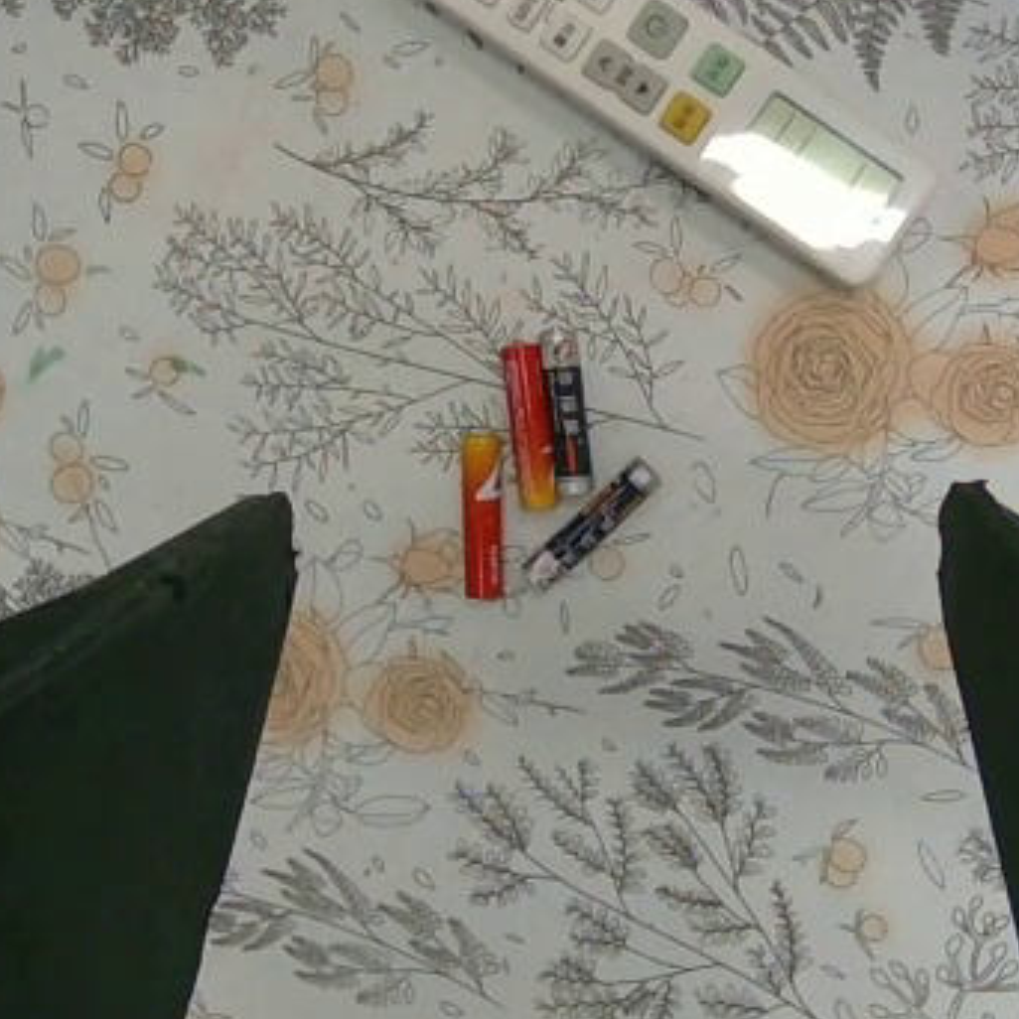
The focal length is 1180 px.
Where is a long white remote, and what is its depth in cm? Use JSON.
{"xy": [680, 84], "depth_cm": 28.5}
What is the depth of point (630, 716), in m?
0.31
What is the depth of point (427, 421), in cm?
31.4
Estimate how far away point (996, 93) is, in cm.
29.6
